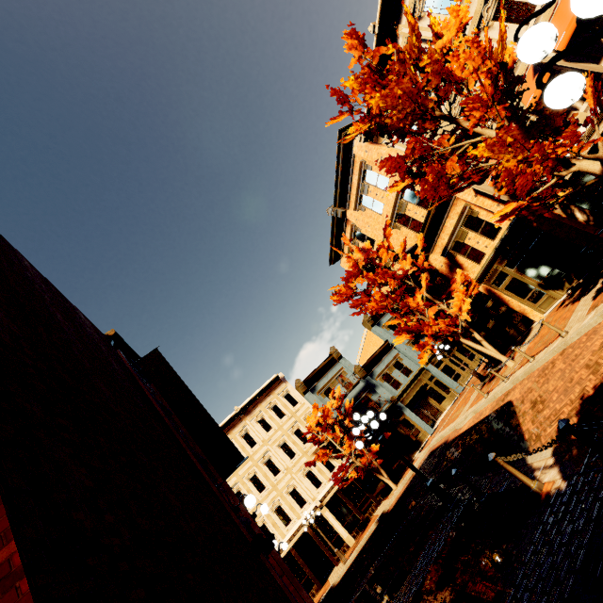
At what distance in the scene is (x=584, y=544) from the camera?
3.75 meters

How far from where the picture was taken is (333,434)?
81.1 feet

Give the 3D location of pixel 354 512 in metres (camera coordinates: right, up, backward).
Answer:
(4.04, -16.00, -22.91)

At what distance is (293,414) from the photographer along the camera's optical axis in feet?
89.9

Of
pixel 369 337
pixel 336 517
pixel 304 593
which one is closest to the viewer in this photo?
pixel 304 593

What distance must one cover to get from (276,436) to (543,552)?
24180 millimetres

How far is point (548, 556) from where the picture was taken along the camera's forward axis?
4.14 meters

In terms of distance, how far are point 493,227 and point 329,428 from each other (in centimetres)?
1999

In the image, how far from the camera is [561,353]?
10227mm

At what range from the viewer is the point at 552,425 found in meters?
7.14

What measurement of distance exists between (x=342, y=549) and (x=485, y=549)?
2052cm

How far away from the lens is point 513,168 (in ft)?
25.7

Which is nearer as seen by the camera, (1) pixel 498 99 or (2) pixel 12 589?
(2) pixel 12 589

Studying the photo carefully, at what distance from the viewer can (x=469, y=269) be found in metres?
18.5

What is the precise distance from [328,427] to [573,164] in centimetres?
2421

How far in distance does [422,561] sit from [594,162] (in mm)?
11401

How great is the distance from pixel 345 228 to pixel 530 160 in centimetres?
1630

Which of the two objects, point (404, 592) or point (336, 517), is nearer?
point (404, 592)

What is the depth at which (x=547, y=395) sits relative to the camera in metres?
8.70

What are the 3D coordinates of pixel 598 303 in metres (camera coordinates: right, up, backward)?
(9.71, -0.08, -9.85)

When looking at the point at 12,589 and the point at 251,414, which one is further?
the point at 251,414

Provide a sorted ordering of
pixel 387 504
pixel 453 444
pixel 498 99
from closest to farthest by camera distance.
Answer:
pixel 498 99
pixel 453 444
pixel 387 504

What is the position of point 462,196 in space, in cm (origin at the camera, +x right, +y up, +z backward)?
(851, 556, -1597)
